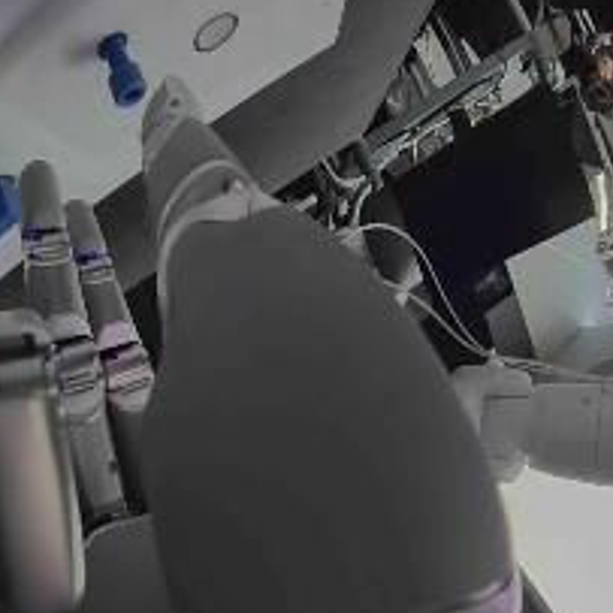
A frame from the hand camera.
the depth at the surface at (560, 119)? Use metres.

~1.106 metres

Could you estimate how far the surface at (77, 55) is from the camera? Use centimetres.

~11.8 centimetres

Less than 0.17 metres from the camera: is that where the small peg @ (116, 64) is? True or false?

true

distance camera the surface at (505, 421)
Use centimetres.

~44.6 centimetres

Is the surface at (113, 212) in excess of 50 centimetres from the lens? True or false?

false

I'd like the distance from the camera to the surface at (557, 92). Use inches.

~43.6 inches

